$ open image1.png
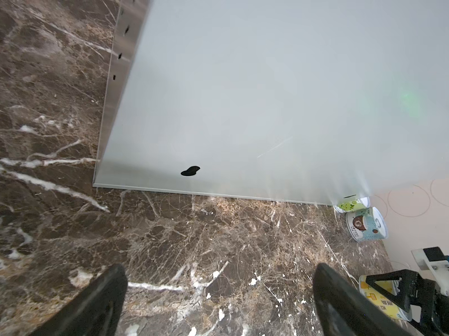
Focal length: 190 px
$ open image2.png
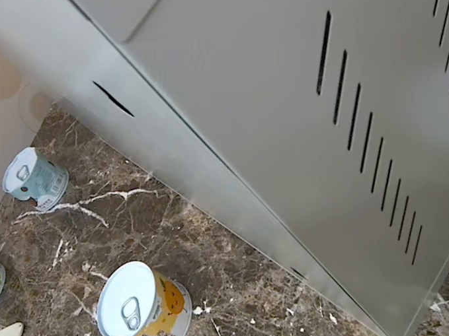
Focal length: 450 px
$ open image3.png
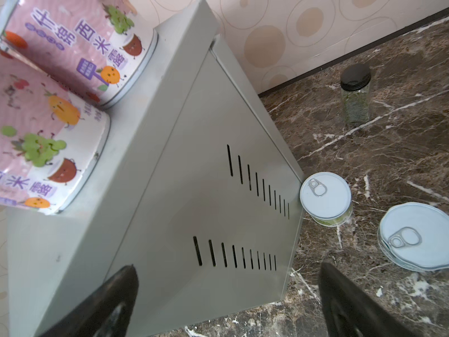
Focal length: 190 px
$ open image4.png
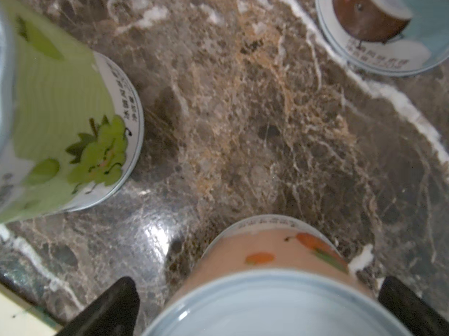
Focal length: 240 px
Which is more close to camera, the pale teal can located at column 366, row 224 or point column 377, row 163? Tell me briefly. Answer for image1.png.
That would be point column 377, row 163.

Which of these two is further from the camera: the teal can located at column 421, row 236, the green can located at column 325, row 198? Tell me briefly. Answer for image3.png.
the green can

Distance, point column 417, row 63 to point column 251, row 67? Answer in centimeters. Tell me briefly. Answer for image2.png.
Close to 11.5 centimetres.

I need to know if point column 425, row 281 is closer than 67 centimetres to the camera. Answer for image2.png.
Yes.

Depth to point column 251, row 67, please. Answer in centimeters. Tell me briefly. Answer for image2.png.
The depth is 14.5 centimetres.

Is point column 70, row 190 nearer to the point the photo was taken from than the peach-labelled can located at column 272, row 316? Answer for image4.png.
No.

